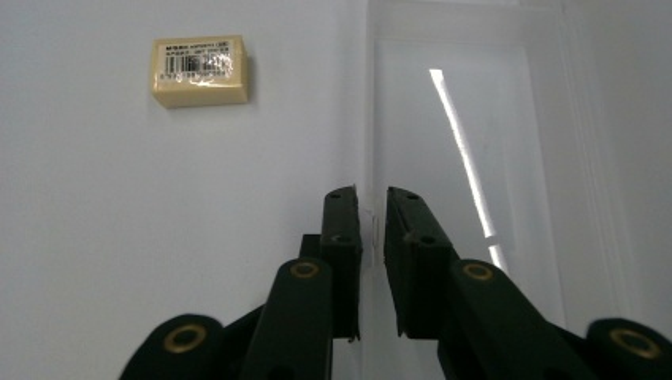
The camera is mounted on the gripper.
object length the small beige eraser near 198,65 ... 3.4cm
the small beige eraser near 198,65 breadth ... 2.4cm
